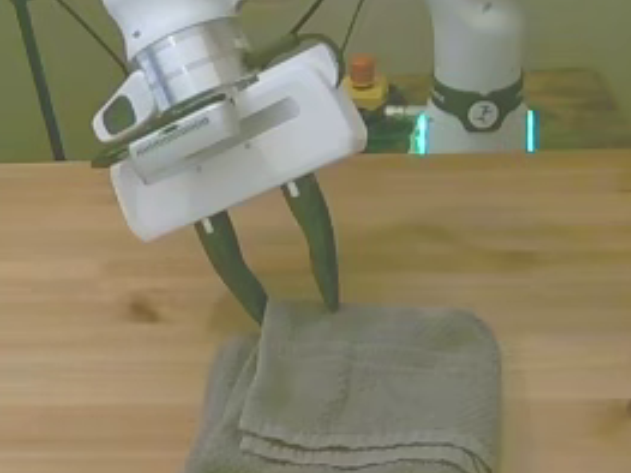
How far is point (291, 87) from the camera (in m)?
0.657
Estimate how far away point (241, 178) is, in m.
0.685
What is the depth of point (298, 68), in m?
0.653
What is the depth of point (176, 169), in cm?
70.3
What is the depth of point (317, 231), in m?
0.681
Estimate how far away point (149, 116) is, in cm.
67.8
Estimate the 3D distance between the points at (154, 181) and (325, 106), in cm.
15.1
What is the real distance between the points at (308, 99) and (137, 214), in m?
0.169
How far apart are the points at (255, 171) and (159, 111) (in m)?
0.080
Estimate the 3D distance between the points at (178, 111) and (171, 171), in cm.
5.1
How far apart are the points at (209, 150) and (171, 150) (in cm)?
3.2
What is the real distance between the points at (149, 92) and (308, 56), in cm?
11.6
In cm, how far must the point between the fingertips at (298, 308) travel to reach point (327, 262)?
4.9
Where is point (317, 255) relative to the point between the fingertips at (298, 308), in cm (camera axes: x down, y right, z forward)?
-4.1, 1.5, -2.8
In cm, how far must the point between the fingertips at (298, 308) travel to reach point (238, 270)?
5.4
